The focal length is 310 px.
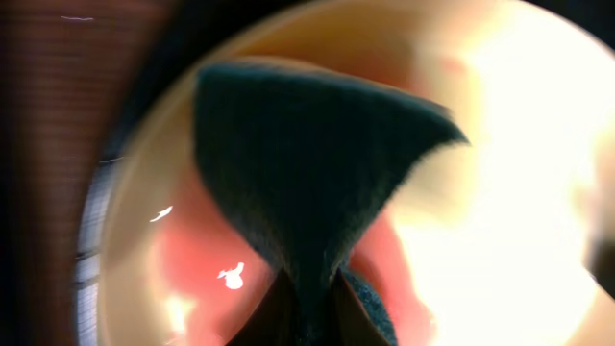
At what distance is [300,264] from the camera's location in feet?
0.26

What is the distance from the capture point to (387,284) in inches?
4.56

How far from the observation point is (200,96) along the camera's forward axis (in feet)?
0.30

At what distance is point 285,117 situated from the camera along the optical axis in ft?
0.29

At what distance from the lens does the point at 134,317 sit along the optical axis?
109mm

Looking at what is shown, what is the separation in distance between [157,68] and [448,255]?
0.12 m

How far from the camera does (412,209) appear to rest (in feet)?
0.36

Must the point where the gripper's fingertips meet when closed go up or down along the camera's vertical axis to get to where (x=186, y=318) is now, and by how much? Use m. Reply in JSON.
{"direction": "down", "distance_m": 0.019}

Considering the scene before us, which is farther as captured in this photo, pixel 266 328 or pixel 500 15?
pixel 500 15

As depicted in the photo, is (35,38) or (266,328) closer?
(266,328)

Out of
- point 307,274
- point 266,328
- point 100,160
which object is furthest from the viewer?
point 100,160

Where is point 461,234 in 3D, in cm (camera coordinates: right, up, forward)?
(5.6, -2.3, 11.5)

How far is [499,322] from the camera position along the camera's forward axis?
12.4 centimetres

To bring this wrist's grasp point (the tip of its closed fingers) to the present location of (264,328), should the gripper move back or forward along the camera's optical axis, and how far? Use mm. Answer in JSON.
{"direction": "back", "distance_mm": 36}

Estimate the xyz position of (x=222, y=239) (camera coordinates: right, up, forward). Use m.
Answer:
(-0.030, -0.023, 0.108)

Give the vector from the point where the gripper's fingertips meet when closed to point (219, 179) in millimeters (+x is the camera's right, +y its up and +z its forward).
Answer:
(-28, 32, 4)

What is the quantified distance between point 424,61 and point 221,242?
90mm

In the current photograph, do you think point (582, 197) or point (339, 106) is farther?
point (582, 197)

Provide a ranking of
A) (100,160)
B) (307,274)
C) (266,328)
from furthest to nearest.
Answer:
(100,160), (307,274), (266,328)

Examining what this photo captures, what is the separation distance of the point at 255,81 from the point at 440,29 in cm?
5.9

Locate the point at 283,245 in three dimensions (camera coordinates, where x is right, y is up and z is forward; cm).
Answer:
(-0.7, -1.9, 8.1)

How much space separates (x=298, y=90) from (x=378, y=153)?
0.100 ft

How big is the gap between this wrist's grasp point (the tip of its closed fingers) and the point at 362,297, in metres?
0.03

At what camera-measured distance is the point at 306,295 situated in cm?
7.8

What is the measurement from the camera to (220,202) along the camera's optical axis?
10.4cm

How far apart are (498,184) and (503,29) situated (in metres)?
0.05

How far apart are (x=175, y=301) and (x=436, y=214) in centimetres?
9.9
